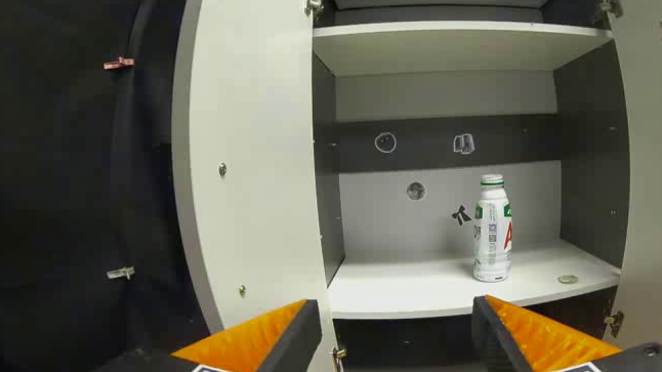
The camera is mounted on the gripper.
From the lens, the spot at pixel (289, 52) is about 33 centimeters away.
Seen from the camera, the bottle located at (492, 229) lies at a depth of 47 centimeters.
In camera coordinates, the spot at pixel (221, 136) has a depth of 21 centimeters.
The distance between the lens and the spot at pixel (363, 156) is 70 centimeters.
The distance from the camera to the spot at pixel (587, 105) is 45 centimeters.
